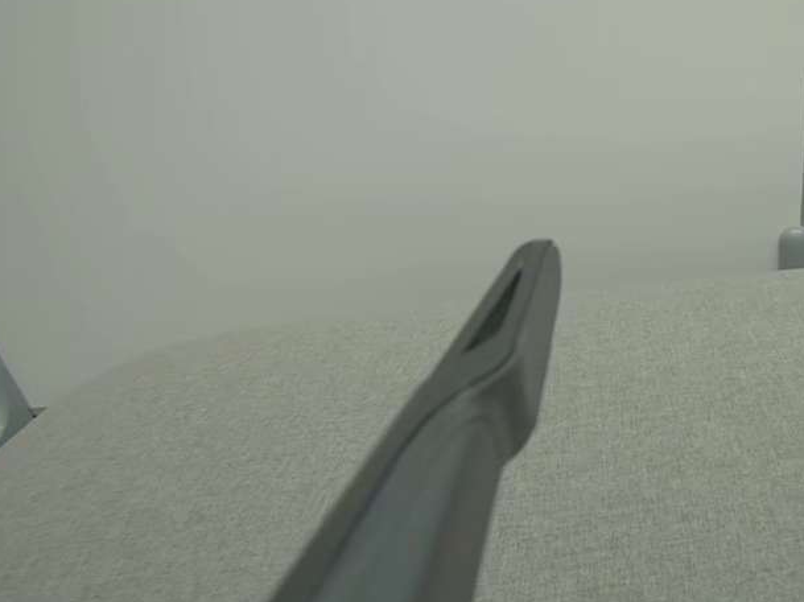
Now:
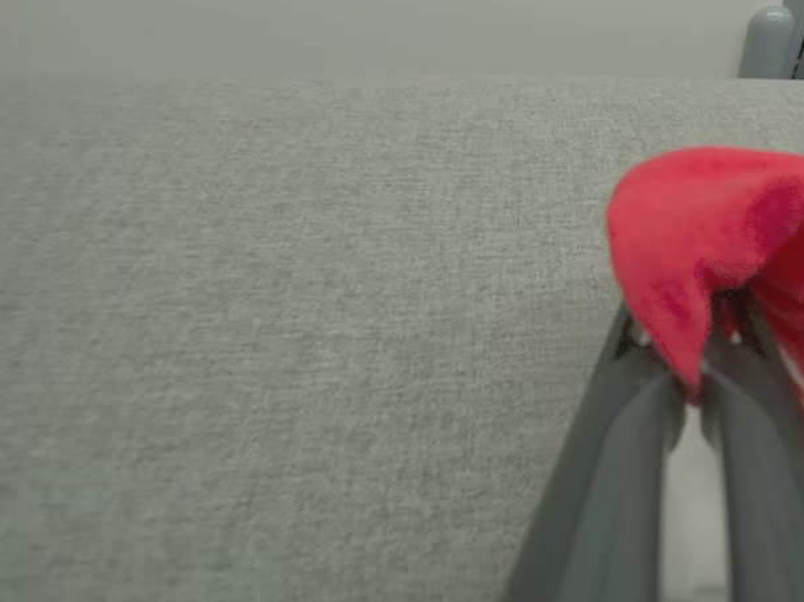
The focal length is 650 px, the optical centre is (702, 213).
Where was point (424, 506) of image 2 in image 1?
[659, 434]
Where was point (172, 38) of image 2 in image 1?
[415, 298]
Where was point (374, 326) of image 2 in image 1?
[625, 383]
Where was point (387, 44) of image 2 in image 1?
hidden
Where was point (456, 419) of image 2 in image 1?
[665, 409]
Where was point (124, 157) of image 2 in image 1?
hidden
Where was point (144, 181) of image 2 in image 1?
hidden
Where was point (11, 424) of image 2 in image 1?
hidden
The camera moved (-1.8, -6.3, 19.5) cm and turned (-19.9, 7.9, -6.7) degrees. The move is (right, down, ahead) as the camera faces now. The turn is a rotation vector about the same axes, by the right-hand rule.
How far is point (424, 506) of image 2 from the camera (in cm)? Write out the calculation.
Match in image 1: (659, 434)
Lens distortion: small
Corrected for the turn = (659, 434) rotated by (19.9, -7.9, 6.7) degrees = (560, 191)
Disparity in y = 191 − 506 = -315 px
Pixels from centre = 191 − 213 = -22 px
Depth = (focal length × move down − pixels from centre × move ahead) / disparity = (650 × (-6.3) − (-22) × 19.5) / (-315) = (-4095 − (-429)) / (-315) = -3666 / (-315) = 11.6 cm
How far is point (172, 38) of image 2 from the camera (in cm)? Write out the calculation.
Match in image 1: (415, 298)
Lens distortion: too large to triangulate
Estimated depth ≈ 49.7 cm
